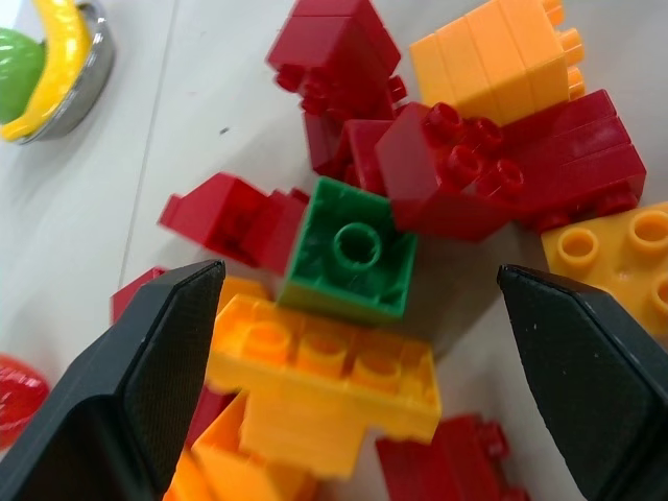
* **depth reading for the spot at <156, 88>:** 29.5 cm.
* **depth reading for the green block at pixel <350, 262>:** 10.3 cm.
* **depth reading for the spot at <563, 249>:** 10.2 cm.
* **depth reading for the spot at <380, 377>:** 10.1 cm.
